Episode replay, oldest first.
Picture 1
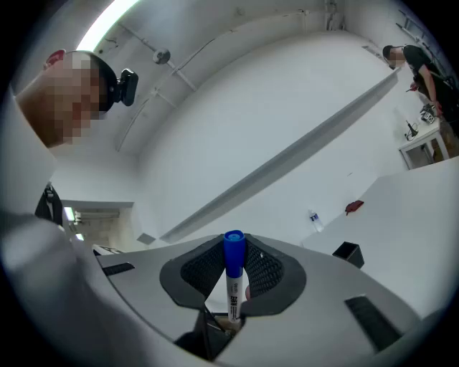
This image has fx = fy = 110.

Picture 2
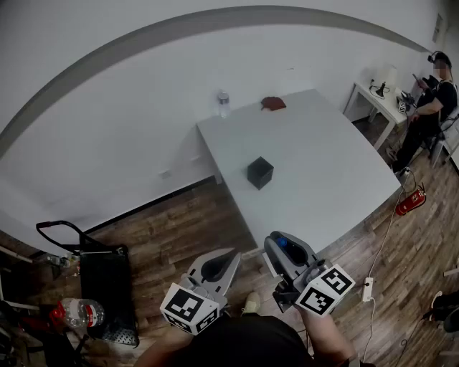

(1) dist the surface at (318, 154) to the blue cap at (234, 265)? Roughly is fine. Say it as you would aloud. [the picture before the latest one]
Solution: One hundred centimetres.
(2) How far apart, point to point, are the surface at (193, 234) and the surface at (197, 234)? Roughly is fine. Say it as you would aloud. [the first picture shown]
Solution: Four centimetres.
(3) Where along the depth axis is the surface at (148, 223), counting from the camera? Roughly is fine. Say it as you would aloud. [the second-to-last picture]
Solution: One hundred eighteen centimetres.
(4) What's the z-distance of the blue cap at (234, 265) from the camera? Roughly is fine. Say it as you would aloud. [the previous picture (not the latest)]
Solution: Nine centimetres.
